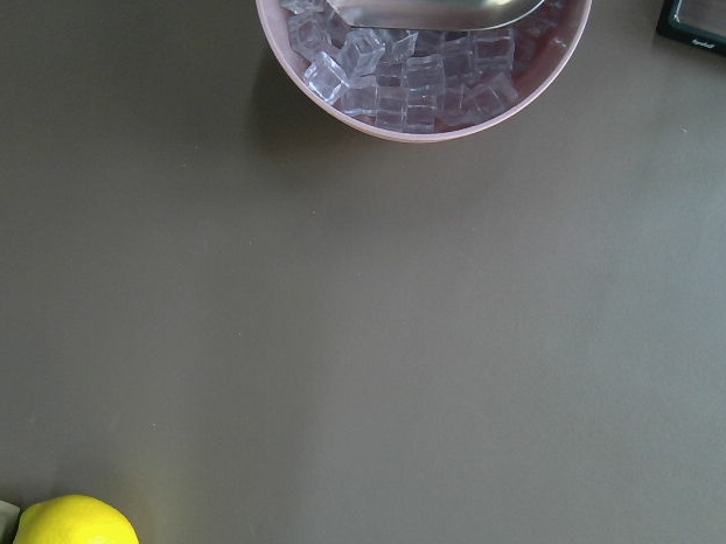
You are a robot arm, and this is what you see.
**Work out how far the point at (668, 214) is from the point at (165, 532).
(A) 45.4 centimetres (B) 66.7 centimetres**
A

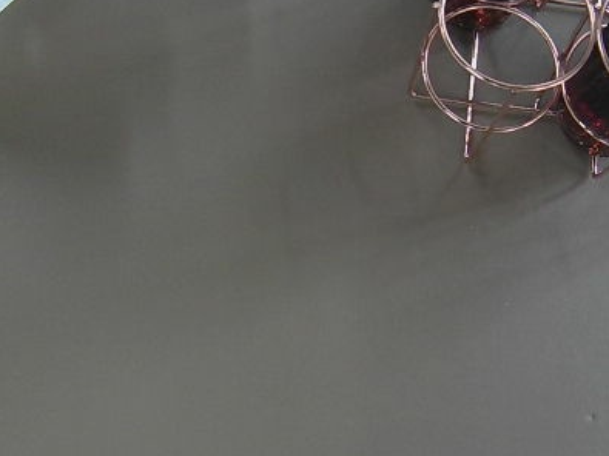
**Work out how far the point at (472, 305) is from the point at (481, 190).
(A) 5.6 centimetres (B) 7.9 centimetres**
B

